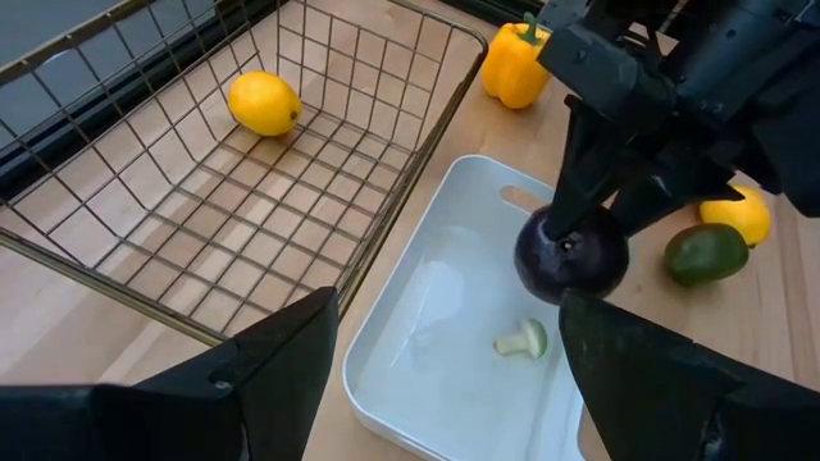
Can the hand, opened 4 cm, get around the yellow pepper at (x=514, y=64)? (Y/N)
N
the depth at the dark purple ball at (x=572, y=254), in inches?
9.8 in
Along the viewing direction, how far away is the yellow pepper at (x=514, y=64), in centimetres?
41.7 cm
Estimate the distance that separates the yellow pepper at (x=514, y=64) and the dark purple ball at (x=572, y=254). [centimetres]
24.9 cm
